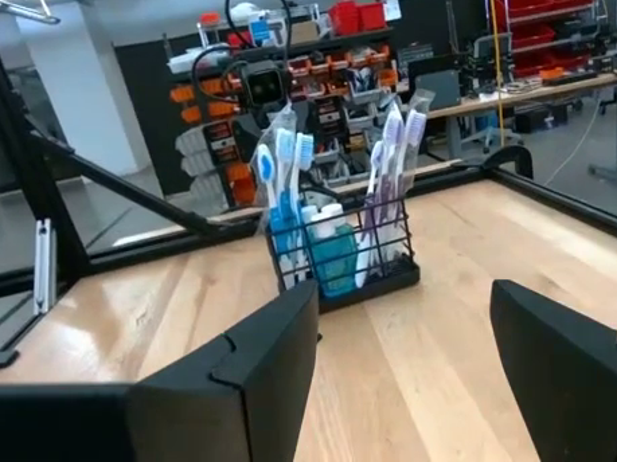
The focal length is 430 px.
Looking down the gripper's axis, the fingertips are behind the toothbrush at (364, 251) by 32.6 centimeters.
Depth-wise, along the approach, the holder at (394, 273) lies in front of the fingers by 33.6 centimeters.
With respect to the gripper tips, the lateral displacement of the toothbrush at (364, 251) is 0.9 centimeters left.
